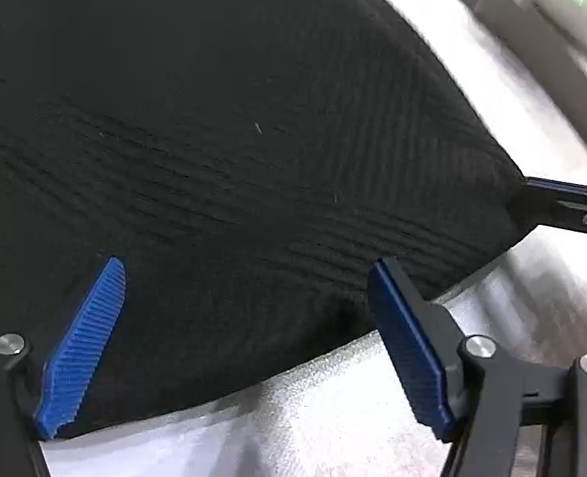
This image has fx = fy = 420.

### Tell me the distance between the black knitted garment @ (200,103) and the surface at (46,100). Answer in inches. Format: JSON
{"result_in": 3.0}

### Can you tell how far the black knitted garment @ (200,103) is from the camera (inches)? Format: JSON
{"result_in": 7.7}

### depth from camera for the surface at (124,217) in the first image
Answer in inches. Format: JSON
{"result_in": 6.2}

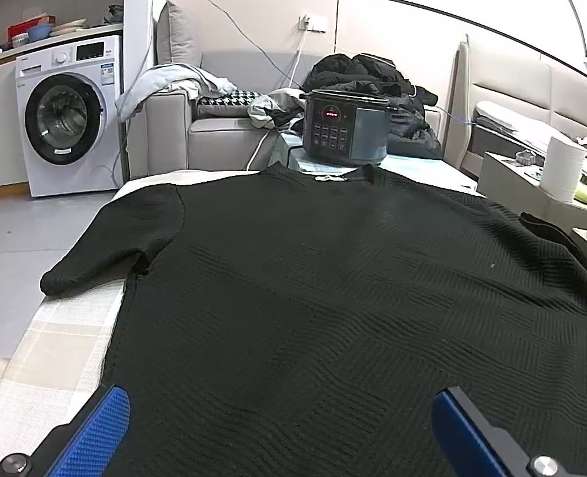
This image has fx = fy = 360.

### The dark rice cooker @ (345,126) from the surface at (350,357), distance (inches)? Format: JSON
{"result_in": 39.4}

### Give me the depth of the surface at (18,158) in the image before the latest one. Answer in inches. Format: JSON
{"result_in": 5.8}

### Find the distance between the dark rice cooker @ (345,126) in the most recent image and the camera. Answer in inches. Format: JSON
{"result_in": 45.9}

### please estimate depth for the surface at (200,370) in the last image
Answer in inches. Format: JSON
{"result_in": 10.5}

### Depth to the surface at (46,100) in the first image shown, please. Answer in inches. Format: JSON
{"result_in": 6.5}

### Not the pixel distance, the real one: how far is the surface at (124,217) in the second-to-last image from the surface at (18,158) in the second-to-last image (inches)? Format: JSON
{"result_in": 2.1}

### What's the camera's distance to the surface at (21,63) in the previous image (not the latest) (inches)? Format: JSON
{"result_in": 6.6}

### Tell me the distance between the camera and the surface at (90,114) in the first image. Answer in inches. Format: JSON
{"result_in": 6.6}

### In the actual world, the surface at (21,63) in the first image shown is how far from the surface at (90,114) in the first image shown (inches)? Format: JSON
{"result_in": 2.2}

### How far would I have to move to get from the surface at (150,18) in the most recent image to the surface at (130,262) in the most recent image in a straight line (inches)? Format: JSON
{"result_in": 74.4}

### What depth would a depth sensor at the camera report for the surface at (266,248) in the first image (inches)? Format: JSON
{"result_in": 6.7}

